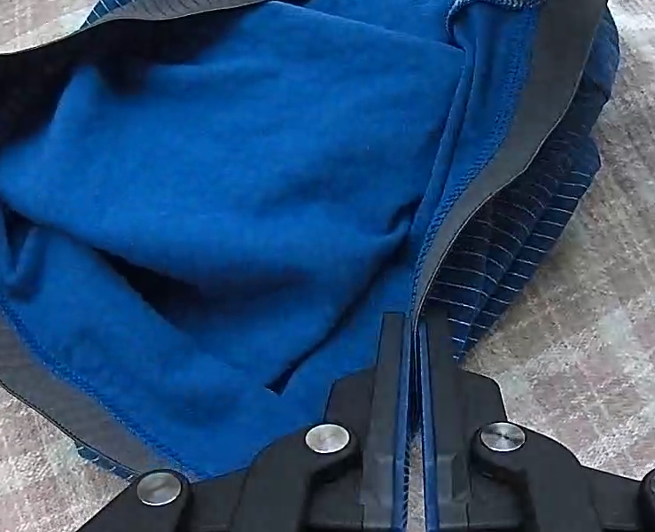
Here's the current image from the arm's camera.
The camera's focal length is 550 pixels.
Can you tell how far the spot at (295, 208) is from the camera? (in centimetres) roughly 15.5 centimetres
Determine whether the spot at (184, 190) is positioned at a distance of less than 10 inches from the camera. yes
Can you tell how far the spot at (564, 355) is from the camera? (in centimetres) roughly 17.4 centimetres
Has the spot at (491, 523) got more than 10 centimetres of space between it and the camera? no
